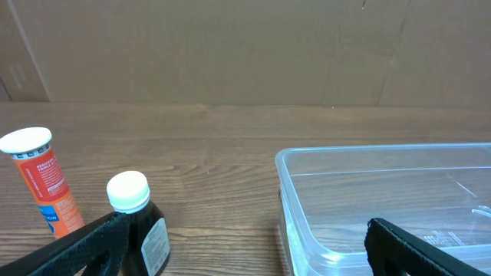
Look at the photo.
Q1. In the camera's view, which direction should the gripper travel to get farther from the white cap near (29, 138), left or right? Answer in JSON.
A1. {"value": "right"}

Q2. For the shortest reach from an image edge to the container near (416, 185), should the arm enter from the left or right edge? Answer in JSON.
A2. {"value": "right"}

